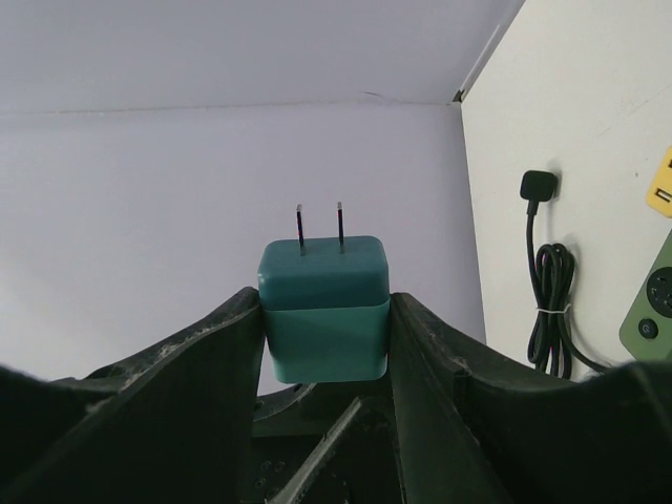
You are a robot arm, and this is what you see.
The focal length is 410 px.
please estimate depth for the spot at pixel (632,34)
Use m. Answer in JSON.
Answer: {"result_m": 0.36}
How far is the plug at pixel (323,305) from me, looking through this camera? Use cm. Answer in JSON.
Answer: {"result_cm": 13}
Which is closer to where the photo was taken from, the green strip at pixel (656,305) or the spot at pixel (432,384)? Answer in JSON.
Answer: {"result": "spot at pixel (432,384)"}
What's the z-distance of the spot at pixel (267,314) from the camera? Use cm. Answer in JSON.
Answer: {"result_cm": 13}
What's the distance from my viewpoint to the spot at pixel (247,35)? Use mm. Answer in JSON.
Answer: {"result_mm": 639}
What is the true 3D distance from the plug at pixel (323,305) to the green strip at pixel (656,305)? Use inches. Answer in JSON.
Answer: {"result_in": 12}
